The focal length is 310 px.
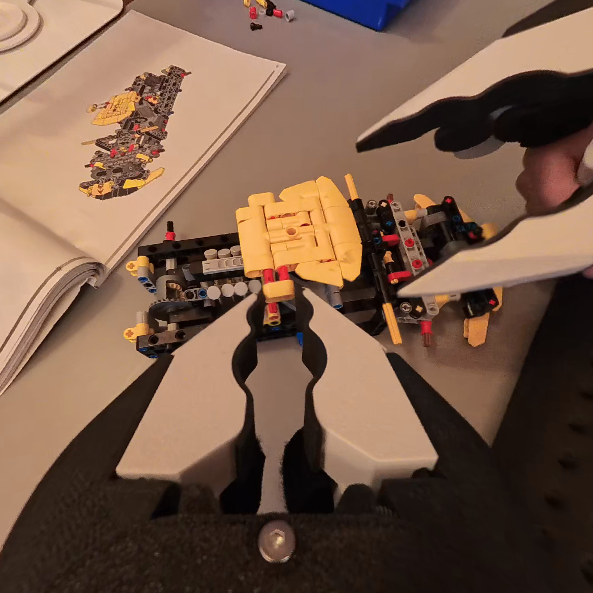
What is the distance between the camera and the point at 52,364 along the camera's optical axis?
7.78 inches

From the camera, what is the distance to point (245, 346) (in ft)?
0.321

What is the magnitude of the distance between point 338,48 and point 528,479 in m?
0.397

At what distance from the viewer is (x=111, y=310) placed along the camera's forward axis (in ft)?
0.706

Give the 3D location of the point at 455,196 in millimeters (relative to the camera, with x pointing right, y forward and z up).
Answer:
(127, 267, 79)

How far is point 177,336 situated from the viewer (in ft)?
0.603

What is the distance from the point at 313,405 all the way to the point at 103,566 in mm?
49

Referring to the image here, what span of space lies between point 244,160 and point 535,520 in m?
0.307

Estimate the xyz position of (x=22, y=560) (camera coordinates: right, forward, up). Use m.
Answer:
(-0.044, 0.045, -0.043)

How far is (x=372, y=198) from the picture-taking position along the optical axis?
0.264m

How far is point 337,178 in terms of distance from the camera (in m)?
0.271

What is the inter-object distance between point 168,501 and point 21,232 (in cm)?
23.5

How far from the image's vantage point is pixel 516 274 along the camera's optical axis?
12.3 cm

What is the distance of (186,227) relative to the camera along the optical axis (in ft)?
0.810

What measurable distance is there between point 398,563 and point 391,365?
0.169ft

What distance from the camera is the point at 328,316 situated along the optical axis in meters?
0.112

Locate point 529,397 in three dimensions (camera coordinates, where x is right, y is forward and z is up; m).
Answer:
(0.139, 0.188, -0.061)
